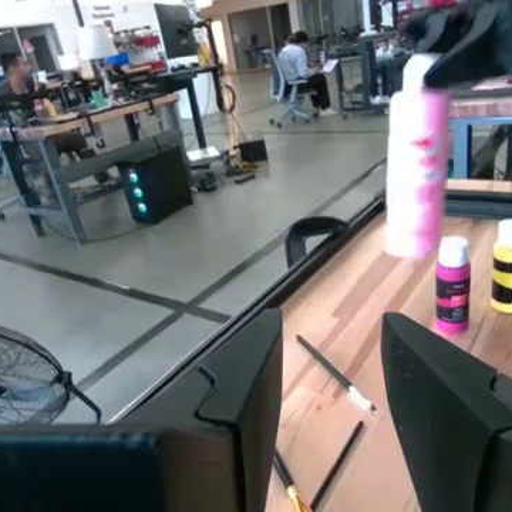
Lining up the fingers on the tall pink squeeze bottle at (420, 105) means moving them 89 millimeters to the right and 46 millimeters up.
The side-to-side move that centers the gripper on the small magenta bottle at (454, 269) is 147 millimeters to the right.
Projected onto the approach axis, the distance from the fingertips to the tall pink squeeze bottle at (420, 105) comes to 282 millimeters.
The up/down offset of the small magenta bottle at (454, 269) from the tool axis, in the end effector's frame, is 106 millimeters down.
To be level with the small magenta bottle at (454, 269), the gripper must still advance 322 millimeters.
